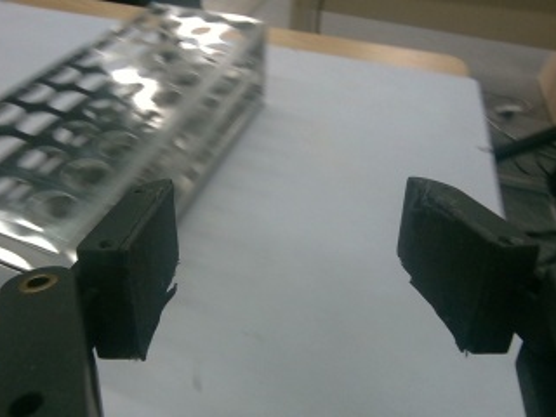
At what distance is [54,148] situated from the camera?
0.578 feet

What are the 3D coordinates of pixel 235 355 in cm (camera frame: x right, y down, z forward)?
(-2.2, 7.4, 19.0)

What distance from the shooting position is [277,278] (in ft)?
0.73

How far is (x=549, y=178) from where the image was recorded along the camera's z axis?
4.511ft

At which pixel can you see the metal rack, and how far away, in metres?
(66, 138), 0.182 metres

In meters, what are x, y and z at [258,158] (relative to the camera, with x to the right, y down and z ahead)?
(-0.016, -0.039, 0.298)

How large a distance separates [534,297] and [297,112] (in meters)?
0.30

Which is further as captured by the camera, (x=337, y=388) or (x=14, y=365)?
(x=337, y=388)

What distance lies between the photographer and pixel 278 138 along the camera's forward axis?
12.53 inches

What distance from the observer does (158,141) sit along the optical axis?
19.0cm

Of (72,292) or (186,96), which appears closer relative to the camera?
(72,292)

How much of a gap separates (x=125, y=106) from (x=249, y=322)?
135mm

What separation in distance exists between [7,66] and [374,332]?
1.391ft

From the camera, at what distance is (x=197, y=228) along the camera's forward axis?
0.24m

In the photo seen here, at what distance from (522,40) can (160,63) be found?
1.51m

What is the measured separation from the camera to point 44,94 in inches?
8.18

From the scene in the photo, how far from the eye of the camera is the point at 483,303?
0.07 m

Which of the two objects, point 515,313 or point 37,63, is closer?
point 515,313
